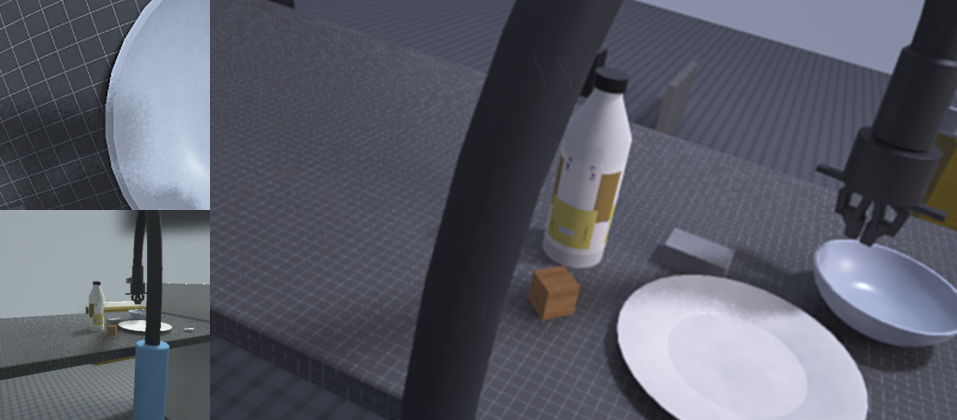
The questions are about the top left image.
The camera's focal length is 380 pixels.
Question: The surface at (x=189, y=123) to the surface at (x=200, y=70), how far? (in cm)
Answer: 2.6 centimetres

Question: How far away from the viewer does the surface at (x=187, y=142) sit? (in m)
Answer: 0.178 metres

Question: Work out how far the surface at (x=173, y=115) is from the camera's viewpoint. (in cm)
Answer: 17.4 centimetres

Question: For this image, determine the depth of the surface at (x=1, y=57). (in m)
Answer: 0.195 metres

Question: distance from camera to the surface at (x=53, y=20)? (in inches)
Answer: 7.3 inches

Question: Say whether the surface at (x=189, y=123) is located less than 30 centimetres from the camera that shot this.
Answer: yes

